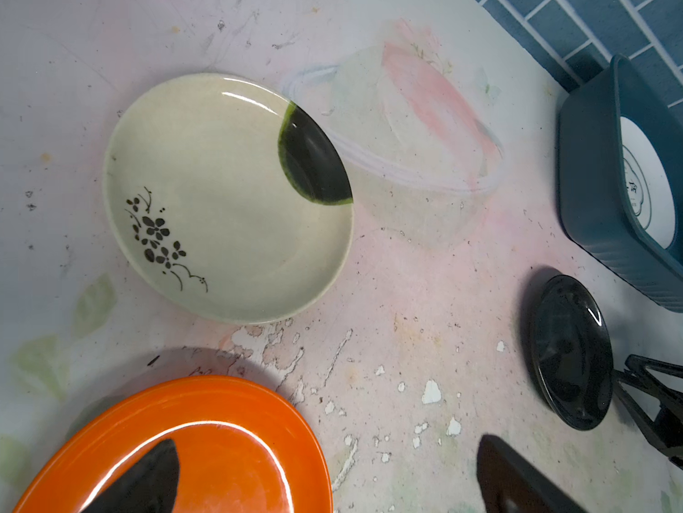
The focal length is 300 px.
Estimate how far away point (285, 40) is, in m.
0.249
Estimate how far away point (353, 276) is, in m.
0.238
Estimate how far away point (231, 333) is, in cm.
19.1
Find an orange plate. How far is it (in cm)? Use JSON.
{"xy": [223, 447], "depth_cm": 17.1}
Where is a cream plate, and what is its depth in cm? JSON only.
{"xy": [223, 197], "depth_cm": 20.3}
